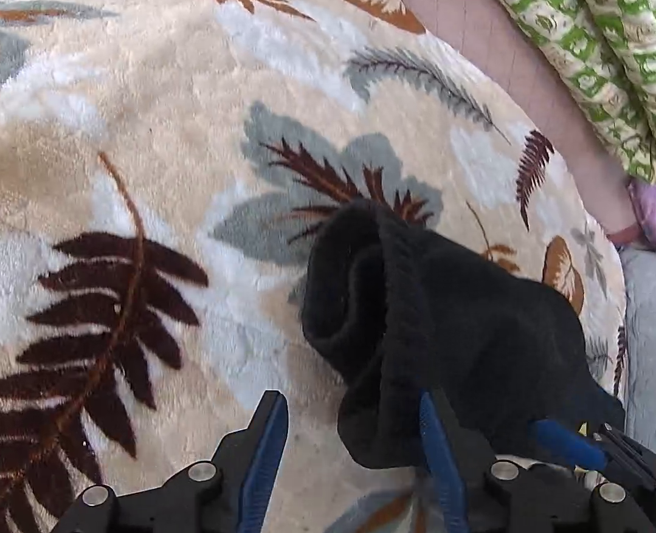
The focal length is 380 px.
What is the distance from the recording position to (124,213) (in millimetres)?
134

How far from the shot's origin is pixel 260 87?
0.651 ft

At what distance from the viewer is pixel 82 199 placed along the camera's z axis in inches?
4.83

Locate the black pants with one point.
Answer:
(433, 324)

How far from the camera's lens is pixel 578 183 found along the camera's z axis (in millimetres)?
533

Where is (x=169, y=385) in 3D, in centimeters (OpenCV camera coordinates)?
(-6.1, 4.3, 12.8)

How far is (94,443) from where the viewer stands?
0.10m

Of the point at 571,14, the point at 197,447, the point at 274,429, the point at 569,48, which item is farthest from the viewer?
the point at 569,48

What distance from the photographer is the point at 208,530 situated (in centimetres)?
5.8

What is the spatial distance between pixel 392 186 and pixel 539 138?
1.211 feet

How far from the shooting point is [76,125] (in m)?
0.12

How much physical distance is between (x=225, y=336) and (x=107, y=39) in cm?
16.5

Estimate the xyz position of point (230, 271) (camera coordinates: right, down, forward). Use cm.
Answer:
(-4.2, 0.2, 15.8)

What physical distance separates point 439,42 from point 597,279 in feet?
1.47

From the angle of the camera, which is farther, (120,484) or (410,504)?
(410,504)

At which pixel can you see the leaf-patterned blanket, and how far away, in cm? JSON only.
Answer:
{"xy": [140, 134], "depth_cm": 14.6}

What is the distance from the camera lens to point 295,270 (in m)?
0.18

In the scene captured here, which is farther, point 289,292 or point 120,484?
point 289,292

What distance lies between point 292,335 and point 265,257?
38 millimetres

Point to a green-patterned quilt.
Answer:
(609, 25)
